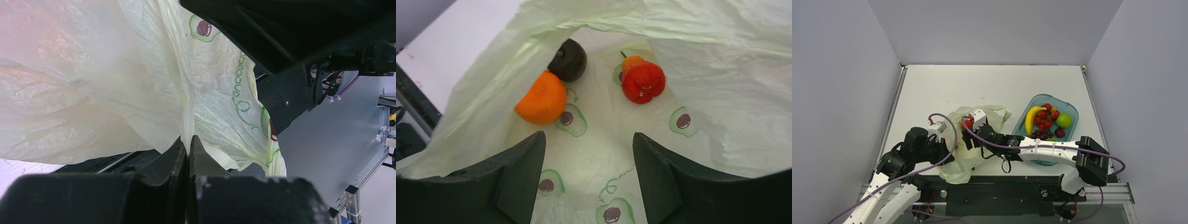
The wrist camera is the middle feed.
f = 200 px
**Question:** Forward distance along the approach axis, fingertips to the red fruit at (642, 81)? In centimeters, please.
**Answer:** About 12.6cm

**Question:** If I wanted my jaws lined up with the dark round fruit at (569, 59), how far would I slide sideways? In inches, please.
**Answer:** 1.2in to the left

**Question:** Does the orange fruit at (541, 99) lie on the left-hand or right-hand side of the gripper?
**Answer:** Left

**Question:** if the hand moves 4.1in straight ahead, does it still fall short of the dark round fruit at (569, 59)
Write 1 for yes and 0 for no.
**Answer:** 1

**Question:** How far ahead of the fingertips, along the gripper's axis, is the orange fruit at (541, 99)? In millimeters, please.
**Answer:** About 104mm

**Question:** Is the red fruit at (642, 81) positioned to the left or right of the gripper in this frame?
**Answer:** Right

